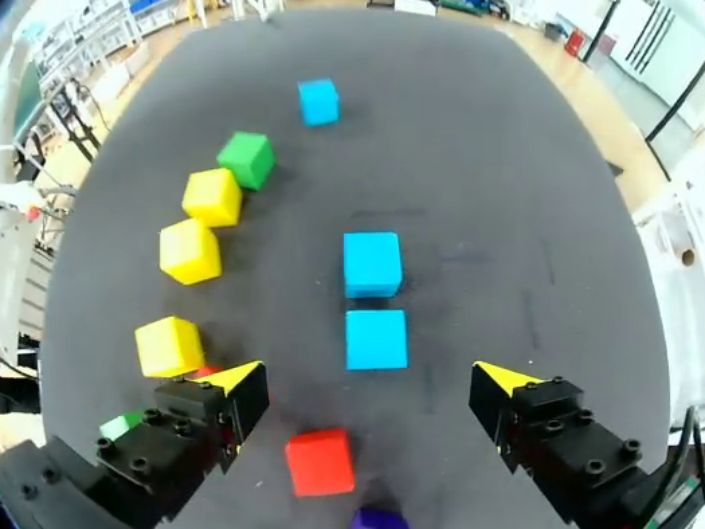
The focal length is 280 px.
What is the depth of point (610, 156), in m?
1.543
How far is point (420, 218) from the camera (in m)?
0.202
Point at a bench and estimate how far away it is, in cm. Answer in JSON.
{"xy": [505, 156], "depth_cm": 23.8}
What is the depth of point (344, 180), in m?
0.208
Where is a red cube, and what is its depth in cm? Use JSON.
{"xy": [321, 463], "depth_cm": 11.3}
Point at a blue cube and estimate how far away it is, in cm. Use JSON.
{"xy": [376, 340], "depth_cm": 13.9}
